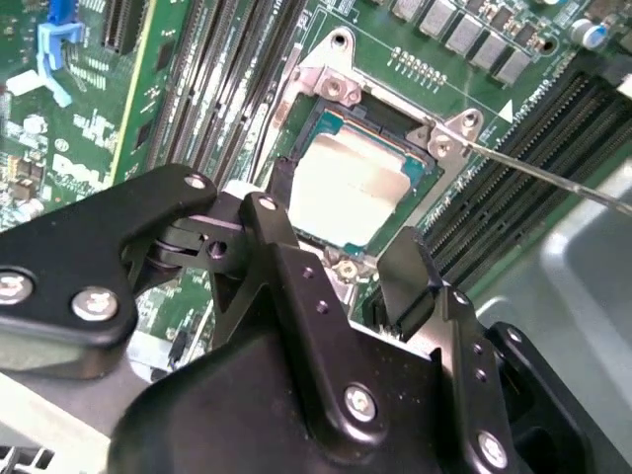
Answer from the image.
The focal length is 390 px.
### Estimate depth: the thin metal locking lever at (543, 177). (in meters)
0.111 meters.

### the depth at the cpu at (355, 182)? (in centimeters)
15.4 centimeters.

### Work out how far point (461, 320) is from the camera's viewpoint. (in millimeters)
105 millimeters.

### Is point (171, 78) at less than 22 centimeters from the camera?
Yep.

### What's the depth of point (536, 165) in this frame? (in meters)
0.149 meters.

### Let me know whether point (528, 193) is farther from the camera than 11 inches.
Nope.

